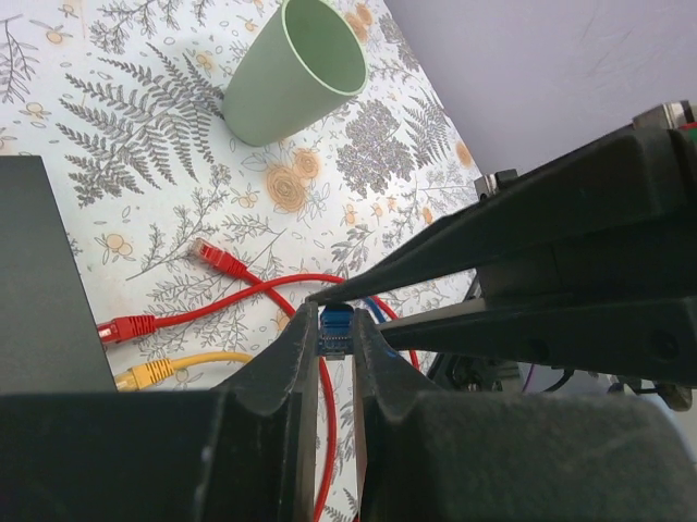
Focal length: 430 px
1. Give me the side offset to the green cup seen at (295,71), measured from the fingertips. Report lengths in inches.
Estimate: 1.1in to the left.
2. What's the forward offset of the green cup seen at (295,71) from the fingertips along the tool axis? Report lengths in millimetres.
188mm.
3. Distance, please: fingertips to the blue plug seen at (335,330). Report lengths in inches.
0.4in, roughly.
